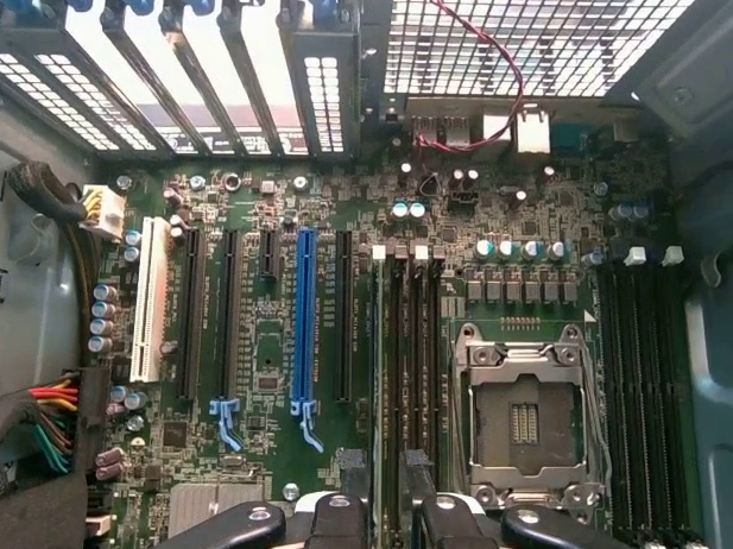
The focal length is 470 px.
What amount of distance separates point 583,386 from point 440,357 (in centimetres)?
7.8

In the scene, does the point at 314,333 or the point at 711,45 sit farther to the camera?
the point at 314,333

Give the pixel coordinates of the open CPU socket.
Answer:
(523,409)

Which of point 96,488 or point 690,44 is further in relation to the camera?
point 96,488

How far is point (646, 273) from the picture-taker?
25.7 centimetres

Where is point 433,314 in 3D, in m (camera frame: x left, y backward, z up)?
(-0.036, -0.254, -0.022)

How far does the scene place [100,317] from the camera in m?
0.248

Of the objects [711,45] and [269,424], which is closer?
[711,45]

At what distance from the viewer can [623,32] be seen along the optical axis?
0.191m

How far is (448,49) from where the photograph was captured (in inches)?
7.98

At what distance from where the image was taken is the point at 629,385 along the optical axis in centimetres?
24.9

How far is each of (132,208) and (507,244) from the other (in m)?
0.211

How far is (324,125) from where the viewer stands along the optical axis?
0.748 feet

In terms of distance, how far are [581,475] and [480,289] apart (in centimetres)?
10.9

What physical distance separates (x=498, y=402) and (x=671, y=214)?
5.84 inches

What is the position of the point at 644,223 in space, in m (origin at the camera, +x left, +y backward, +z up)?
(-0.159, -0.267, 0.029)

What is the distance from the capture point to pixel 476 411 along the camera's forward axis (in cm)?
24.5

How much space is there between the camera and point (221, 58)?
18.0 cm
